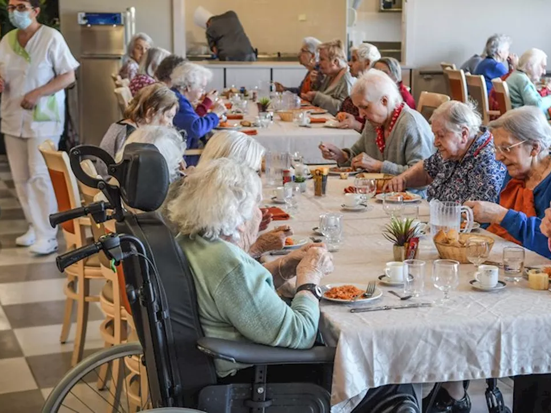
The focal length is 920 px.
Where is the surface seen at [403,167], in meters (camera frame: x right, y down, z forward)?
(0.63, -0.19, 4.49)

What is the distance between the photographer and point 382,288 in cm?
248

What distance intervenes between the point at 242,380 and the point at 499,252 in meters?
1.02

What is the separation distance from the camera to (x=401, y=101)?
4680 millimetres

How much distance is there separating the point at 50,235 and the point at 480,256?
3945mm

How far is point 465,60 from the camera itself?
11.8m

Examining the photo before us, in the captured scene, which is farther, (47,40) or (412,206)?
(47,40)

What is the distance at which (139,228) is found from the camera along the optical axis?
81.1 inches

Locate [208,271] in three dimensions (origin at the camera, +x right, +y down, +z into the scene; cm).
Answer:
(-16, 15, 216)

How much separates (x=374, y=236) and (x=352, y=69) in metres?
4.76

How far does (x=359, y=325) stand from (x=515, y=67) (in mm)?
7509

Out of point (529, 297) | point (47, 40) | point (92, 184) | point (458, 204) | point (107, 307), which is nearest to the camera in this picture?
point (92, 184)

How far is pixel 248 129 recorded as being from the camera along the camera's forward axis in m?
5.87

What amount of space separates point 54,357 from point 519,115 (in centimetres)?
227

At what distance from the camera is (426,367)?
7.19 feet

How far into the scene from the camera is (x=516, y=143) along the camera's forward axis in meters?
3.12

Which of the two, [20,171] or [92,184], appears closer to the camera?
[92,184]

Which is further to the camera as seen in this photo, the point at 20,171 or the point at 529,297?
the point at 20,171

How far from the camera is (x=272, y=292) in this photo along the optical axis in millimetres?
2193

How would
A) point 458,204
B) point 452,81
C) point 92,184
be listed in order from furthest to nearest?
point 452,81 → point 458,204 → point 92,184

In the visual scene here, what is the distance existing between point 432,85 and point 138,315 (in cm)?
984

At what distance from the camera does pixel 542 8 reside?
1191cm

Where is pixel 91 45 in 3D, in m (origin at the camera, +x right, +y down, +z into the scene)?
(-2.00, -1.76, 10.08)
